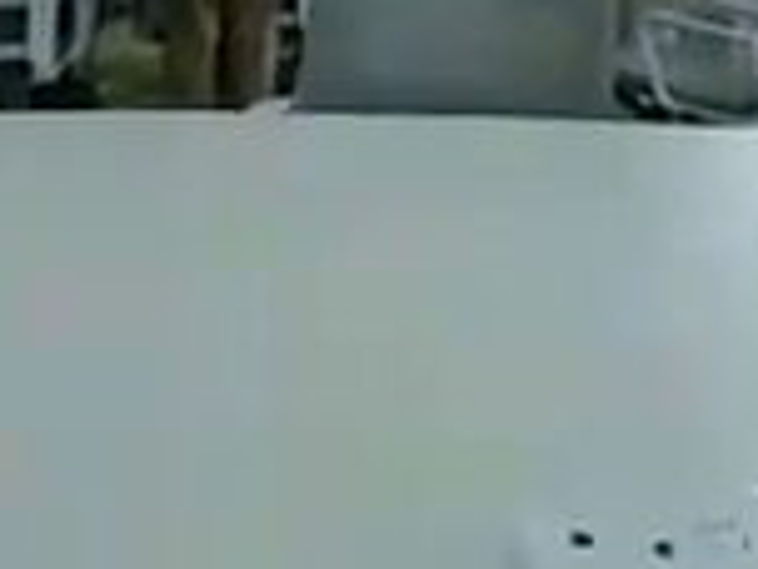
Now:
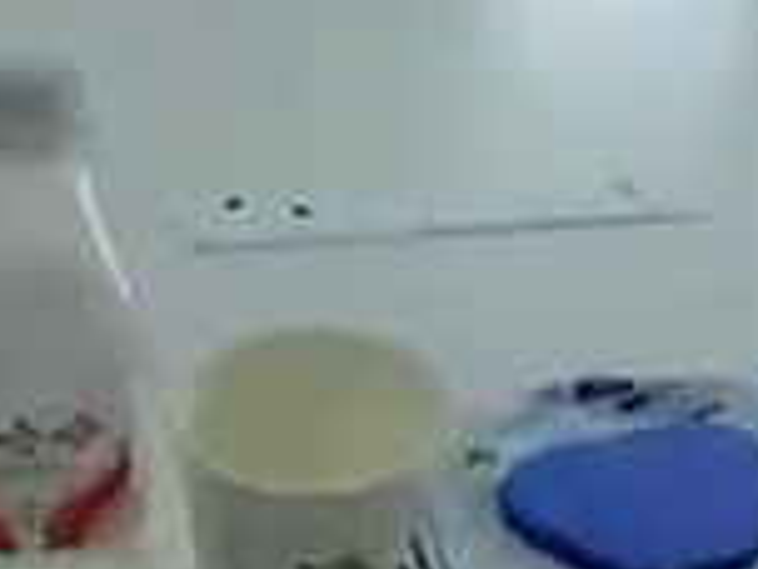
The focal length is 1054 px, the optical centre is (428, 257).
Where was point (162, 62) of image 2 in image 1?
[456, 303]
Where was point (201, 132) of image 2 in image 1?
[520, 413]
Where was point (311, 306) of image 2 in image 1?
out of view
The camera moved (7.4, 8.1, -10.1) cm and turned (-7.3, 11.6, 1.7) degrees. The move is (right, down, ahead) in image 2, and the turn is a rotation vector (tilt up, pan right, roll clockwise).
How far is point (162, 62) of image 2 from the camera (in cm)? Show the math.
Same point in image 1: (456, 303)
Lens distortion: too large to triangulate
Depth by eye: about 67.4 cm
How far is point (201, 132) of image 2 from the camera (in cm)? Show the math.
Same point in image 1: (520, 413)
Lens distortion: small
Without the rotation = (520, 413) rotated by (7.3, -11.6, -1.7) degrees = (308, 278)
Disparity in y = 278 - 132 = 146 px
Pixels from centre = 278 - 257 = 21 px
Depth = (focal length * move down - pixels from centre * move ahead) / disparity = (1054 * 8.1 - 21 * (-10.1)) / 146 = (8537.4 - (-212.1)) / 146 = 8749.5 / 146 = 59.9 cm
